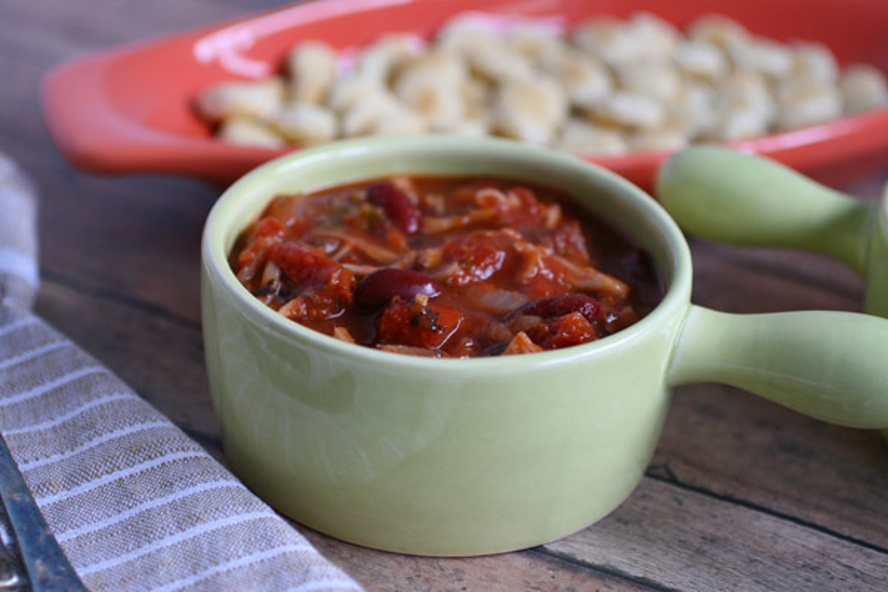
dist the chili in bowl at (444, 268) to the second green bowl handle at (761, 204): 9 centimeters
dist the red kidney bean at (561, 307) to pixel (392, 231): 6 centimeters
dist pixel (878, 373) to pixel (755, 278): 13 centimeters
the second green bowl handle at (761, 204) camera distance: 41 centimeters
